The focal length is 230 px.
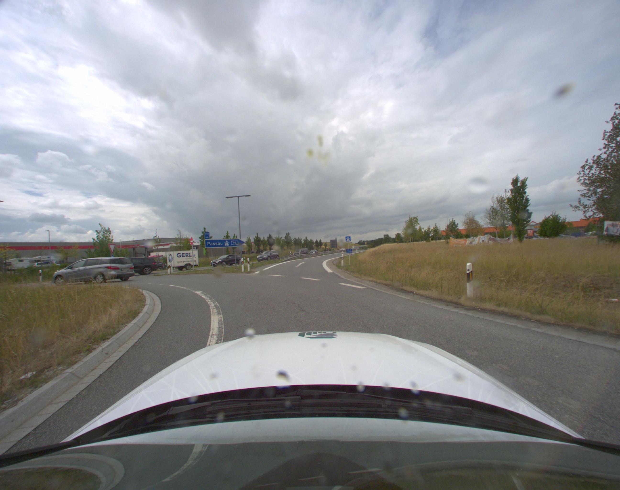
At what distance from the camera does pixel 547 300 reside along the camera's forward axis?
202 inches

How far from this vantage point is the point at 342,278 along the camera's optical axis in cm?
1121

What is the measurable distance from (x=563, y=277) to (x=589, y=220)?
14.3 metres

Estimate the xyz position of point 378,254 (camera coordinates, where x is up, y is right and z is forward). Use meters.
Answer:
(-1.23, 7.20, 25.91)

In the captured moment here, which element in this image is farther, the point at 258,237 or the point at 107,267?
the point at 258,237

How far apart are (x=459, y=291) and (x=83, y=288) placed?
43.6ft

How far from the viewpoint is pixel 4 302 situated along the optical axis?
5.67 meters

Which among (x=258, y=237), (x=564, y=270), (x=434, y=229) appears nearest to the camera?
(x=564, y=270)

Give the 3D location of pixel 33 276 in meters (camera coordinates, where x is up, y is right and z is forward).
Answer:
(-4.13, -35.55, 29.39)

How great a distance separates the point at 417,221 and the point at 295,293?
127ft

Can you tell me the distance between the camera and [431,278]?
8485 mm

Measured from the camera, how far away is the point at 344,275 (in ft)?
40.9

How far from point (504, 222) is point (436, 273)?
25.7m

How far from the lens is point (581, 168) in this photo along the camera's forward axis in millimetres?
15555

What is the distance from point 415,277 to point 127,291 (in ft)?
35.7

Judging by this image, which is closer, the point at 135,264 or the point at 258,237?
the point at 135,264

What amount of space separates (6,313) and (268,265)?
63.2ft

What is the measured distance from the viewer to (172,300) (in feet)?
24.4

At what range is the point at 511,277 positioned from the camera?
7957mm

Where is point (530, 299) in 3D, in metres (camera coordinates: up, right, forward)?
(-1.39, 5.39, 5.79)

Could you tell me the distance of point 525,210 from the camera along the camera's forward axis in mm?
21199

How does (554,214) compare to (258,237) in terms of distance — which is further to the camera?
(258,237)

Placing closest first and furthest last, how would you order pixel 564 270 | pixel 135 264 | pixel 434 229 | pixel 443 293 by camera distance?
pixel 443 293, pixel 564 270, pixel 135 264, pixel 434 229
